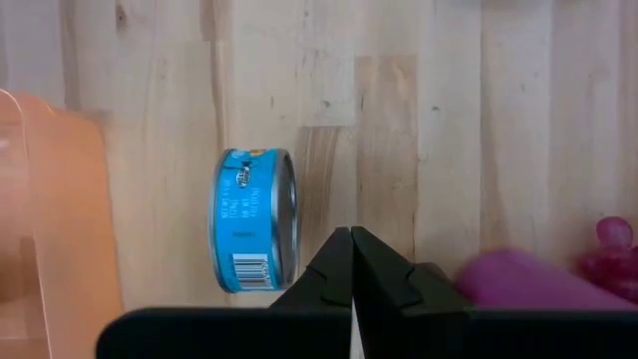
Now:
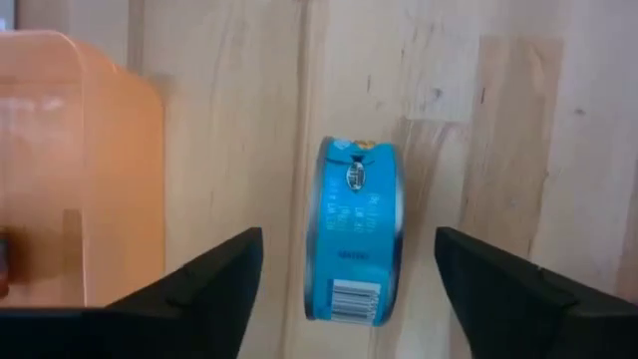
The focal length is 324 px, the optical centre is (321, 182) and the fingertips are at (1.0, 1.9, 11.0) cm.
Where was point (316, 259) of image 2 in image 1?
[217, 242]
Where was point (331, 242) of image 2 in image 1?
[226, 227]
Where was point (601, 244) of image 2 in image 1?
[466, 209]
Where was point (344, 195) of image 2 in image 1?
[234, 192]
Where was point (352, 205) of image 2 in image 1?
[240, 198]
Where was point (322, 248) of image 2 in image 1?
[220, 233]
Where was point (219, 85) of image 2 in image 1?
[149, 114]
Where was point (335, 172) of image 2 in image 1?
[228, 175]
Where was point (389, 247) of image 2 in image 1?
[268, 225]
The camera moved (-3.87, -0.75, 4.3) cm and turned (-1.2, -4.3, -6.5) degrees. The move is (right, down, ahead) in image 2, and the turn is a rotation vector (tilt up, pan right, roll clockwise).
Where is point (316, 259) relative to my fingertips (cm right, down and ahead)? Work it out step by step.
In image 1: (217, 242)
Lens distortion: small
Without the rotation = (217, 242) rotated by (1.2, 4.3, 6.5) degrees = (238, 223)
Disparity in x = 238 - 316 = -78 px
Pixels from centre = 238 - 321 = -83 px
Depth = (focal length × move right - pixels from centre × move ahead) / disparity = (324 × (-3.87) - (-83) × 4.3) / (-78) = (-1253.88 - (-356.9)) / (-78) = -896.98 / (-78) = 11.5 cm
Right of the camera = (x - centre x) × depth / focal length = (316 - 321) × 11.5 / 324 = -0.2 cm
Down from the camera = (y - centre y) × depth / focal length = (259 - 182) × 11.5 / 324 = 2.7 cm
Offset = (right, down, depth) - fingertips = (-0.2, 2.7, 11.5) - (1.0, 1.9, 11.0) = (-1.2, 0.8, 0.5) cm
Would the fingertips close on that exact spot? yes
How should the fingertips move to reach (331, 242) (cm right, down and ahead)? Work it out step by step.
In image 1: (226, 227)
Lens distortion: small
Without the rotation = (226, 227) rotated by (1.2, 4.3, 6.5) degrees = (248, 210)
Disparity in x = 248 - 331 = -83 px
Pixels from centre = 248 - 321 = -73 px
Depth = (focal length × move right - pixels from centre × move ahead) / disparity = (324 × (-3.87) - (-73) × 4.3) / (-83) = (-1253.88 - (-313.9)) / (-83) = -939.98 / (-83) = 11.3 cm
Right of the camera = (x - centre x) × depth / focal length = (331 - 321) × 11.3 / 324 = 0.3 cm
Down from the camera = (y - centre y) × depth / focal length = (242 - 182) × 11.3 / 324 = 2.1 cm
Offset = (right, down, depth) - fingertips = (0.3, 2.1, 11.3) - (1.0, 1.9, 11.0) = (-0.7, 0.2, 0.3) cm
Would the fingertips close on that exact spot? yes
